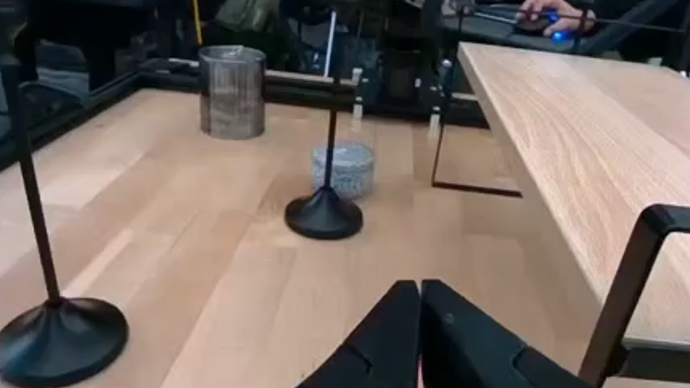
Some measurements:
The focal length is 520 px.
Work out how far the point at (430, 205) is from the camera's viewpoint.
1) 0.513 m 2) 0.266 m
1
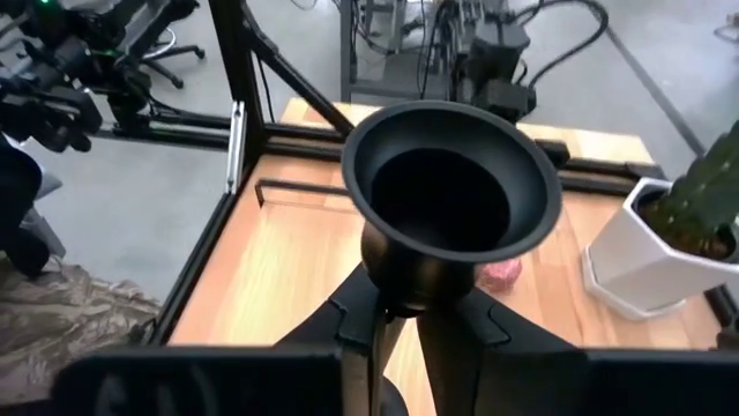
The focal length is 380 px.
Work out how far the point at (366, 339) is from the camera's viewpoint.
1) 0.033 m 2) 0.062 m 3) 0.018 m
2
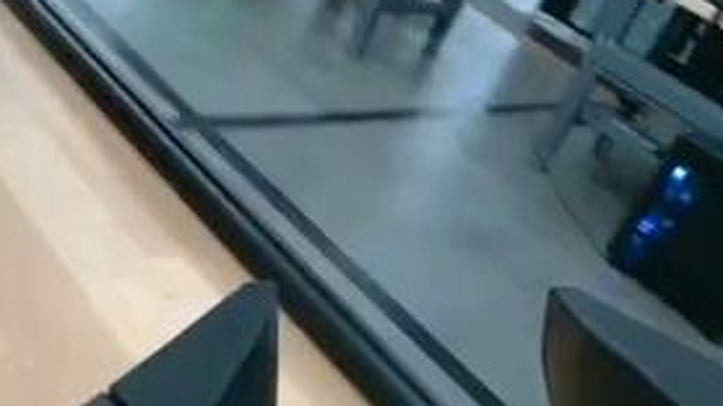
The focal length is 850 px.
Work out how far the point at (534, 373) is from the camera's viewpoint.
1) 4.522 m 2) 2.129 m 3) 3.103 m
2
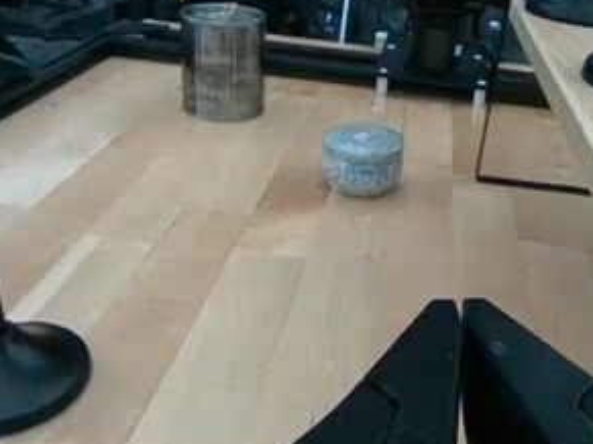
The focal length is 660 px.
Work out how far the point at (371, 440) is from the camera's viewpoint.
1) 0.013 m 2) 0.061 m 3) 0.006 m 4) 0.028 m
2
